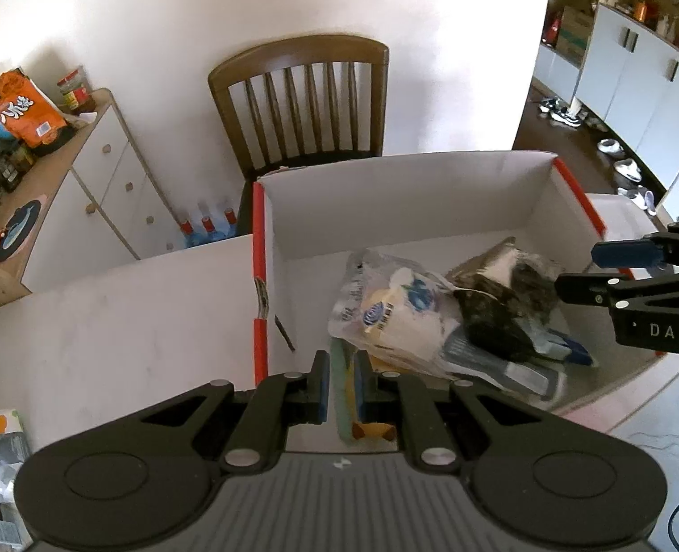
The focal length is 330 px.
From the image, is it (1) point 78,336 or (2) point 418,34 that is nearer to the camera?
(1) point 78,336

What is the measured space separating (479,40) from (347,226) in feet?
2.89

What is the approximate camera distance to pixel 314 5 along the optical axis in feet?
2.03

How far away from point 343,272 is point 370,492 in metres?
0.28

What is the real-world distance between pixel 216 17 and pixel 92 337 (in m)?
0.75

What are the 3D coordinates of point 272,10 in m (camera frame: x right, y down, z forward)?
(-0.162, -0.644, 0.608)

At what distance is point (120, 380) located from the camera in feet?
0.91

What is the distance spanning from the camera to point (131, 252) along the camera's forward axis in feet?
2.40

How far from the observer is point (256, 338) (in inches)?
7.19

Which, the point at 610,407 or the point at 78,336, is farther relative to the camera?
the point at 78,336

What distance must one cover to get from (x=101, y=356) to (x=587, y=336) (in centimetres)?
49.6

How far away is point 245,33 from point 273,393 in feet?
2.86

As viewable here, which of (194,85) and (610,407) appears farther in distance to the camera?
(194,85)

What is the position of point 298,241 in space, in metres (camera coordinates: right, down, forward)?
(-0.039, -0.033, 0.315)

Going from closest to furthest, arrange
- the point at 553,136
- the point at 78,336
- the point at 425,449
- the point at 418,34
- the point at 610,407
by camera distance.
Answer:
the point at 425,449 < the point at 610,407 < the point at 78,336 < the point at 418,34 < the point at 553,136

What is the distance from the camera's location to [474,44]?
29.73 inches

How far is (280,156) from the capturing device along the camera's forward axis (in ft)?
3.09

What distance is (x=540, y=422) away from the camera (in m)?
0.06

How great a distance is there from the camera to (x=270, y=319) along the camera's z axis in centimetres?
20.3

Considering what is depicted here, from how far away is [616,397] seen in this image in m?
0.23

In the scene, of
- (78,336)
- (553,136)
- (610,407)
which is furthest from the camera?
(553,136)

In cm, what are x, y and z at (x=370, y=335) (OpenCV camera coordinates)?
(1.9, 3.6, 19.8)

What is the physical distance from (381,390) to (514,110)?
4.088ft
